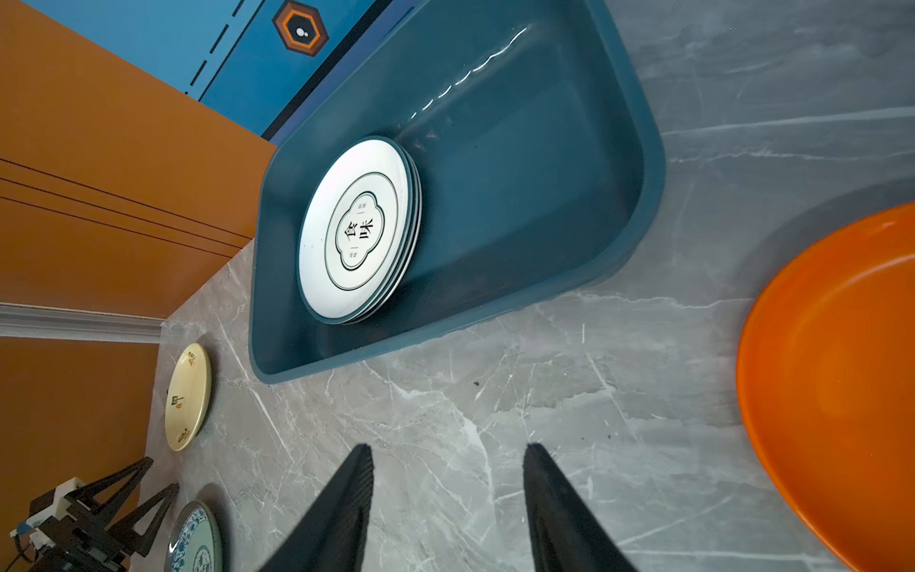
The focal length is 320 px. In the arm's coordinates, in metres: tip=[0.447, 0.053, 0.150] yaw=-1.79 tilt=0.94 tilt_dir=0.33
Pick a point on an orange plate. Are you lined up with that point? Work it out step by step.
Orange plate: at (827, 342)
Where the gripper would land if it went straight down: (570, 417)
Error right in the image ≈ 0.115 m
Error up in the image ≈ 0.035 m
Image right, in the arm's axes = (cos(yaw), sin(yaw)) = (cos(-1.79), sin(-1.79)) = (-0.217, -0.976)
Image up, in the arm's axes = (-sin(yaw), cos(yaw)) = (0.976, -0.217)
Move = error right * image right + error up * image up = 0.115 * (-0.217, -0.976) + 0.035 * (0.976, -0.217) = (0.009, -0.120) m
Target = tip + move = (0.447, 0.053) + (0.009, -0.120) = (0.456, -0.067) m
Length of the move = sqrt(0.009^2 + (-0.120)^2) = 0.120 m
Lined up (within 0.02 m)? 0.120 >= 0.02, so no
